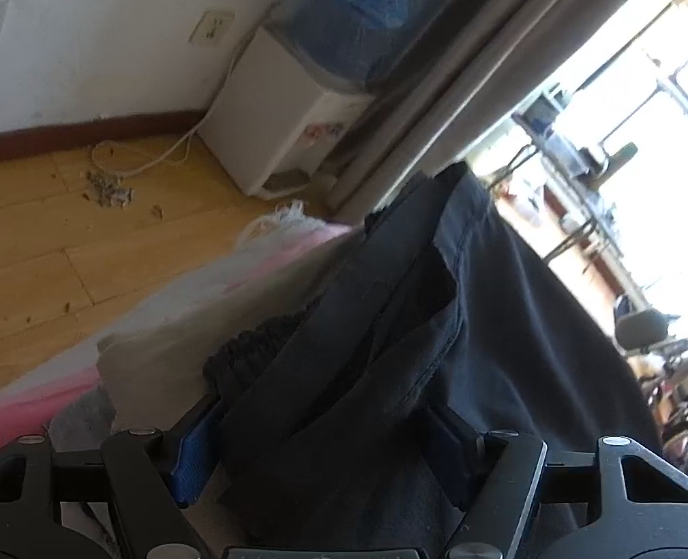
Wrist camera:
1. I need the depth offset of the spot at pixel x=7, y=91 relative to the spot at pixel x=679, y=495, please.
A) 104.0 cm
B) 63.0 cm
B
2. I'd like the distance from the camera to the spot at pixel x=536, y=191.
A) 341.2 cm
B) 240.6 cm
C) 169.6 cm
B
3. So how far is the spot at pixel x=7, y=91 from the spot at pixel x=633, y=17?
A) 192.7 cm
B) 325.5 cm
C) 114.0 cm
A
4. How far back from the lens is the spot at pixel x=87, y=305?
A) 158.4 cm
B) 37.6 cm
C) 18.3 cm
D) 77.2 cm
D
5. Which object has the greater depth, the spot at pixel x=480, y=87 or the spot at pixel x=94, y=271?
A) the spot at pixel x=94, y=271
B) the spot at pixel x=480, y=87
B
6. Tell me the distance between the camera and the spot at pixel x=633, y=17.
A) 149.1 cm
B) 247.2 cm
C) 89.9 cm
A
